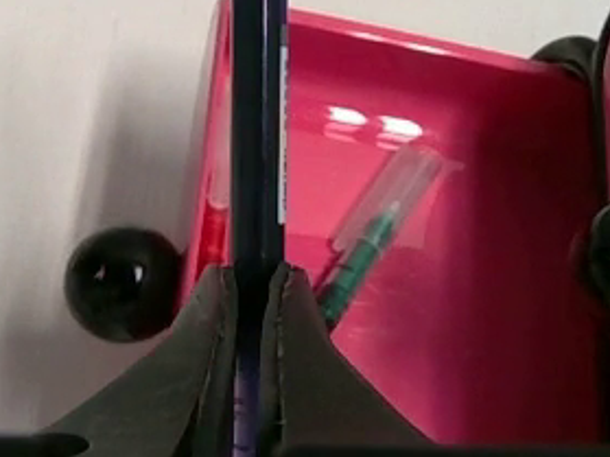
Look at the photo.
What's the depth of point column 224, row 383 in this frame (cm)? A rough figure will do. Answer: 10 centimeters from the camera.
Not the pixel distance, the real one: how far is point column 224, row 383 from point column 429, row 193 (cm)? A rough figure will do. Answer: Around 18 centimeters, point to point.
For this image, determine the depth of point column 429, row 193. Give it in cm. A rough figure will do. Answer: I'd estimate 27 centimeters.
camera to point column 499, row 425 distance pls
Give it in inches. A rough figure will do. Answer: About 10 inches from the camera.
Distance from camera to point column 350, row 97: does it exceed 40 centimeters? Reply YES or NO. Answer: NO
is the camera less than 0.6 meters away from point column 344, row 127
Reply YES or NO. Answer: YES
